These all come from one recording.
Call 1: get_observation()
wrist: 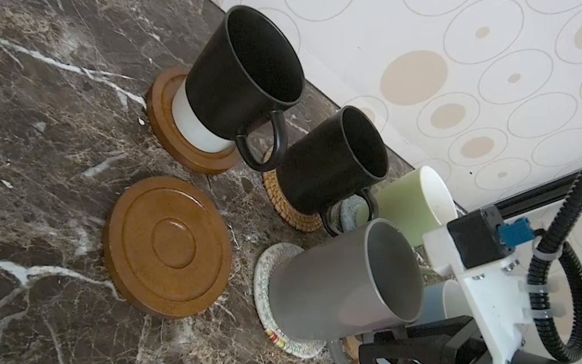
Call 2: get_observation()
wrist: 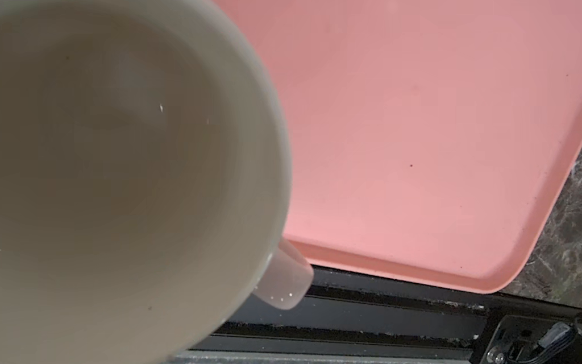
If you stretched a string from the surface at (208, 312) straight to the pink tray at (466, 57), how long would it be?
~8.4 in

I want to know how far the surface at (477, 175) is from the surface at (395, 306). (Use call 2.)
~4.0 in

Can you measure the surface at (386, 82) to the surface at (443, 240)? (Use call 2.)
~4.7 in

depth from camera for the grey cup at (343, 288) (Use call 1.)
~11.7 in

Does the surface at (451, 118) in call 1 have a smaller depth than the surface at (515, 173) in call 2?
no

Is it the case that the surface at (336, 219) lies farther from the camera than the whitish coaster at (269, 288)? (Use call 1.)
yes

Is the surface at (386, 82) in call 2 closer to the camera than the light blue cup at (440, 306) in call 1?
yes

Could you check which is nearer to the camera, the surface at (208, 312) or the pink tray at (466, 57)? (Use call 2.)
the surface at (208, 312)

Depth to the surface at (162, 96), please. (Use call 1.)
~13.8 in

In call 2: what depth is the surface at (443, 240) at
~10.8 in

